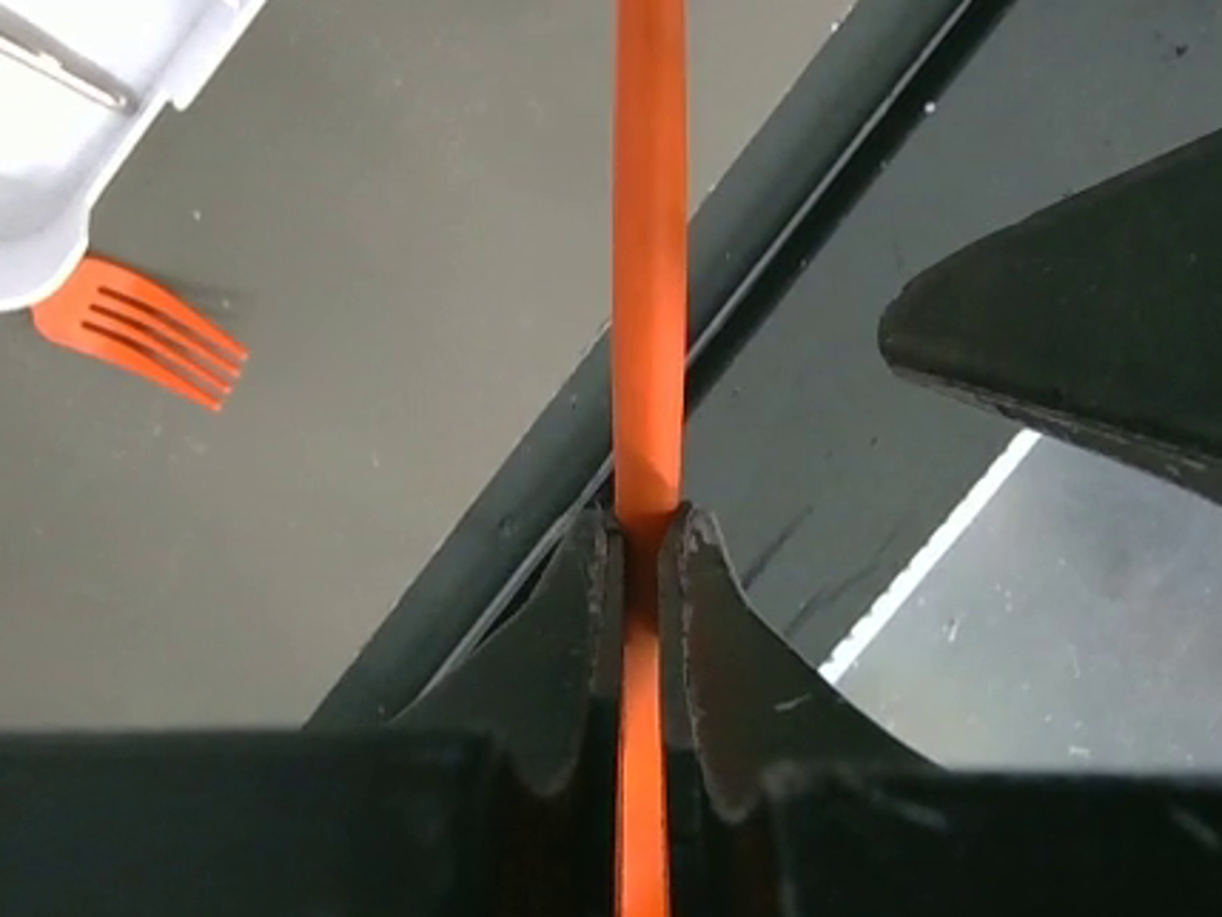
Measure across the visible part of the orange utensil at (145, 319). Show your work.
Actual span ≈ 2.2 cm
Edge pixels: (125, 367), (160, 285)
Apparent span = √((160 - 125)² + (367 - 285)²) = 89 px
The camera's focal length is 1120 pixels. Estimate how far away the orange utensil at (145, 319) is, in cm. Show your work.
Distance = focal length × actual span / apparent span = 1120 × 2.2 / 89 = 27.7 cm
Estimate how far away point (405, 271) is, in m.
0.29
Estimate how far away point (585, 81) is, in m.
0.29
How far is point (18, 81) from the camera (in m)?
0.23
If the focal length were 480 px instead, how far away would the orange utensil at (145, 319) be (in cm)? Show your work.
Distance = focal length × actual span / apparent span = 480 × 2.2 / 89 = 11.9 cm
